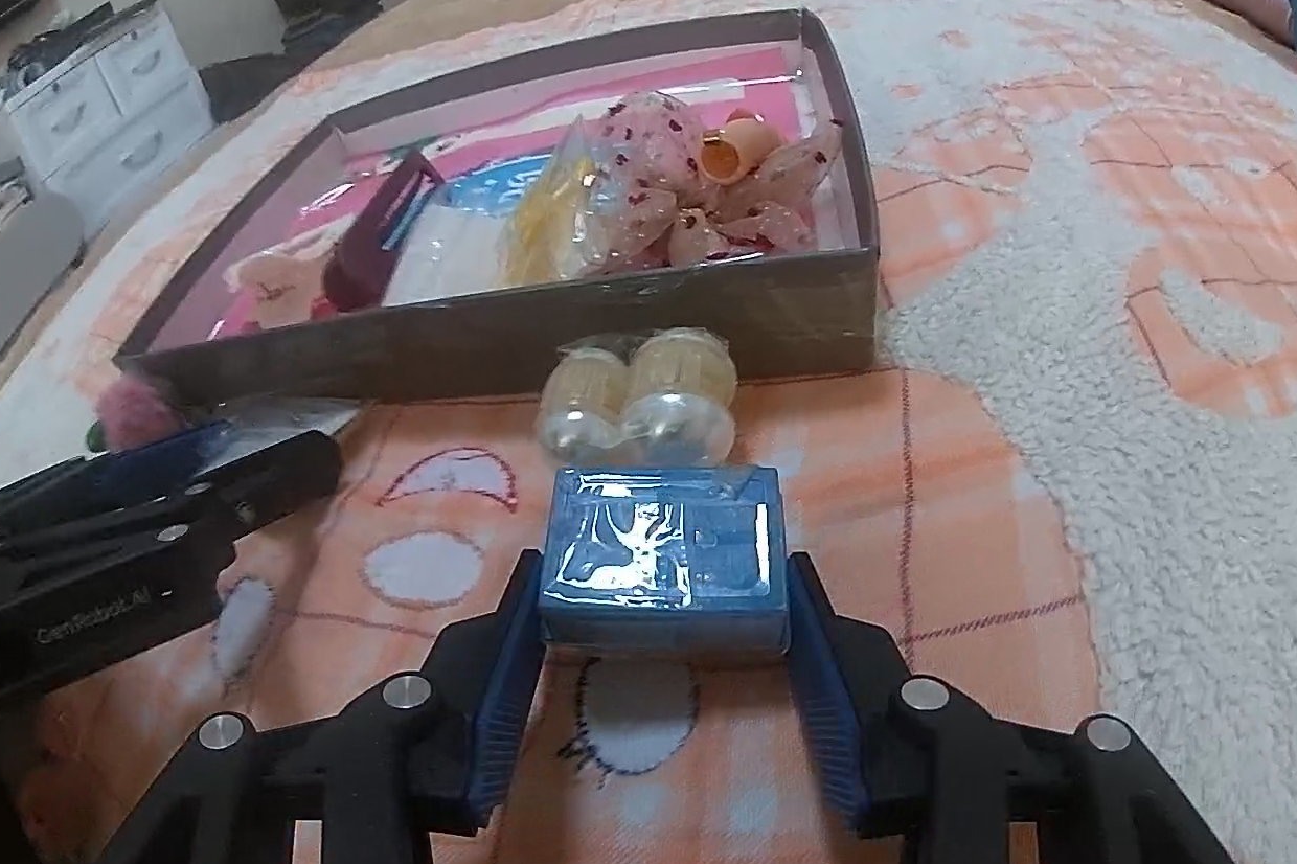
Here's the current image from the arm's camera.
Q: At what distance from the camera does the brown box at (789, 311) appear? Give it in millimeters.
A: approximately 152 mm
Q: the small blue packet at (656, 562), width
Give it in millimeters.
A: approximately 40 mm
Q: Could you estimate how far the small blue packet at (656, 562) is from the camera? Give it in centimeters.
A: approximately 10.4 cm
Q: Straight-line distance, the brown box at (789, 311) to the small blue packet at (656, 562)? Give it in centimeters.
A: approximately 7.6 cm
